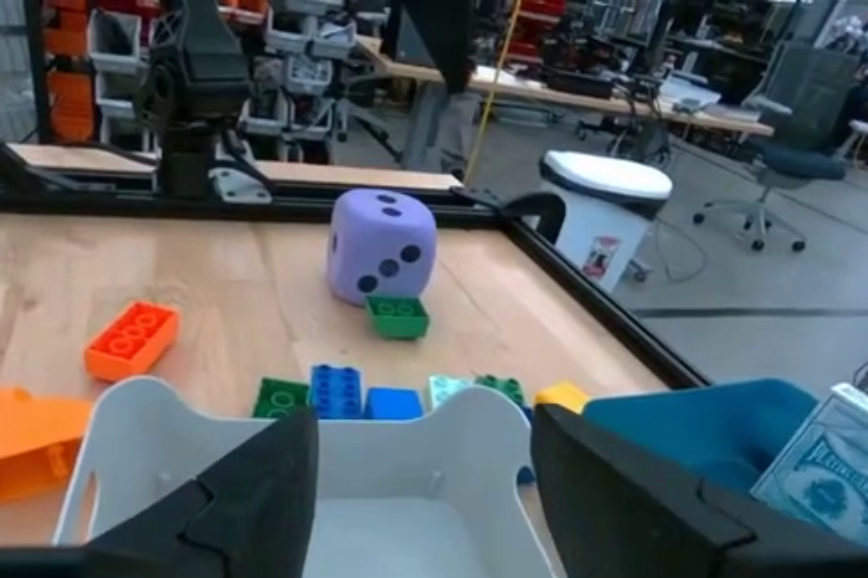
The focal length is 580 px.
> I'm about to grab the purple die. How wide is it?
89 mm
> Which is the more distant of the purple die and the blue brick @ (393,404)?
The purple die
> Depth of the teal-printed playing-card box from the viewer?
329 mm
